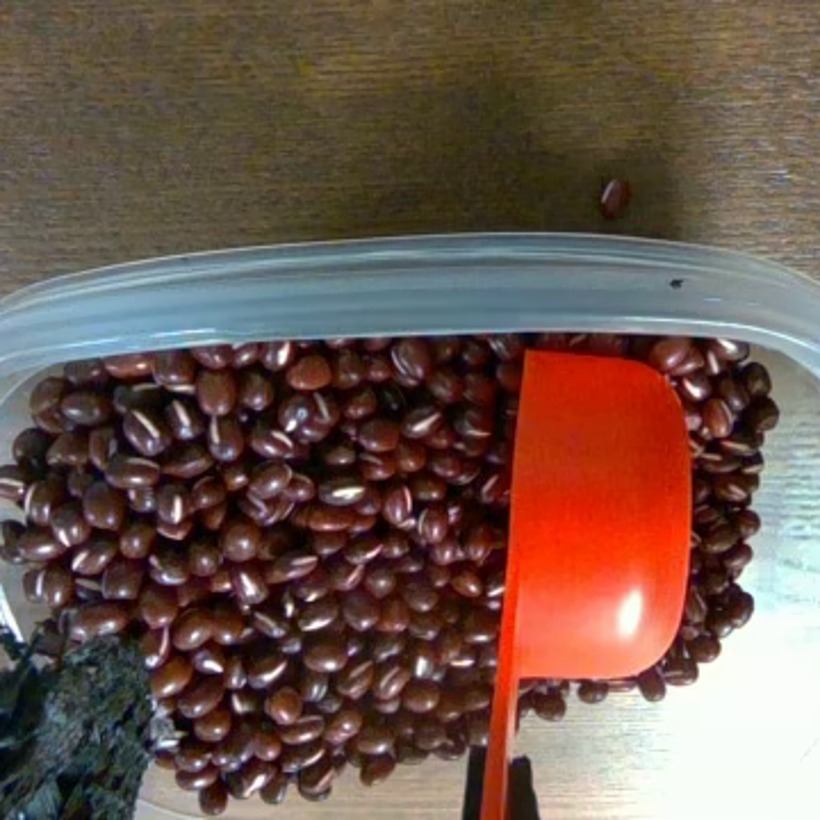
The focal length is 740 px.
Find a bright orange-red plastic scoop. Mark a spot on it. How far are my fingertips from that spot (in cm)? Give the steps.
Where the fingertips would meet: pixel (511, 679), depth ≈ 9.5 cm
Bright orange-red plastic scoop: pixel (602, 456), depth ≈ 11.4 cm
Ahead = object depth - fingertip depth = 11.4 - 9.5 = 1.9 cm
Right of the fingertips ≈ 1.4 cm
Down from the fingertips ≈ -2.7 cm
Straight-line distance = √(ahead² + right² + down²) = √(1.9² + 1.4² + (-2.7)²) = 3.6 cm
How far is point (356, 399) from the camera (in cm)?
12.5
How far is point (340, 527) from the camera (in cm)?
12.8
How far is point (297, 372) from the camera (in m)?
0.121
